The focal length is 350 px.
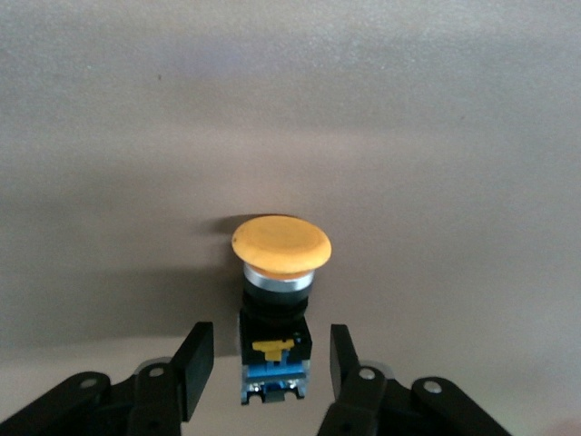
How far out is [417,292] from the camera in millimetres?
189

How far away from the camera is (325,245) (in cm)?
13.5

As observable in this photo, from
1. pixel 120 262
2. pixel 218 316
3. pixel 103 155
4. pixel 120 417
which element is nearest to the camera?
pixel 120 417

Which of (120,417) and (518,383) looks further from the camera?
(518,383)

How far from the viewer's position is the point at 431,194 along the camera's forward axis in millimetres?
163

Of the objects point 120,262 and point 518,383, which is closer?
point 120,262

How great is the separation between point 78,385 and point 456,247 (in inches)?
6.69

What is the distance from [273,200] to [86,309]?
9.7 centimetres

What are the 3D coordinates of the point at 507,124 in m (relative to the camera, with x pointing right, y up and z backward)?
(0.095, 0.043, -0.154)

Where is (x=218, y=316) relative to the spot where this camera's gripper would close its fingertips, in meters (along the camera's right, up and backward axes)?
(-0.026, 0.016, -0.006)

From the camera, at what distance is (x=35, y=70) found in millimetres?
112

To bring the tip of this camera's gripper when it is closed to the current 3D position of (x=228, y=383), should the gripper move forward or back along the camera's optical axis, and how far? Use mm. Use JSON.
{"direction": "forward", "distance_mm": 29}

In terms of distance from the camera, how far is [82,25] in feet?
0.359

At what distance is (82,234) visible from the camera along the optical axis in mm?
140

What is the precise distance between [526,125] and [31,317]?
0.767ft

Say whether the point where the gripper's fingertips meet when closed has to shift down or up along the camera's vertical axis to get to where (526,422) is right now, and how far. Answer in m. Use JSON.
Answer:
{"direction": "down", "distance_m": 0.096}

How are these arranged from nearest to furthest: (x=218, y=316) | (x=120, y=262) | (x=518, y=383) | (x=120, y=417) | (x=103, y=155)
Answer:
(x=120, y=417) → (x=103, y=155) → (x=120, y=262) → (x=218, y=316) → (x=518, y=383)

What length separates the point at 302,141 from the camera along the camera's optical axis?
140 millimetres

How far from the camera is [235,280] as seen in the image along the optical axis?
0.536 feet

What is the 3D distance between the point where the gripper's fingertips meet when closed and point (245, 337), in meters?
0.029

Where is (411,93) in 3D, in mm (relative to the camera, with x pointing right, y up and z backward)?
(47, 51, -139)

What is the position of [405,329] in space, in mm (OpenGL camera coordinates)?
(64, -61, -200)

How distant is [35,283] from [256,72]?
4.90 inches

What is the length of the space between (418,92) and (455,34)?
0.024 metres

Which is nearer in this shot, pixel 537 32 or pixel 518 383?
pixel 537 32

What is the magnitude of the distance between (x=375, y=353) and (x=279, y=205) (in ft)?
0.372

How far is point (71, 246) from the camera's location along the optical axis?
5.55 inches
